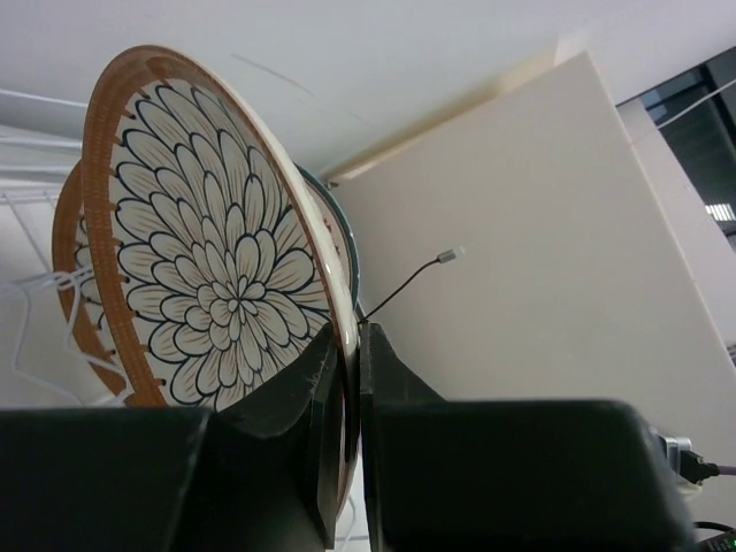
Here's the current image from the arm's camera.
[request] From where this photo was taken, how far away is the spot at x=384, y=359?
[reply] 10.6 cm
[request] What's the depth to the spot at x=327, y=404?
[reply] 8.8 cm
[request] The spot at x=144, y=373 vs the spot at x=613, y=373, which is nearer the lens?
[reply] the spot at x=144, y=373
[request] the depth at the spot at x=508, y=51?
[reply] 74.7 cm
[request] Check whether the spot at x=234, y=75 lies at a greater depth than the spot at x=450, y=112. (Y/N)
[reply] N
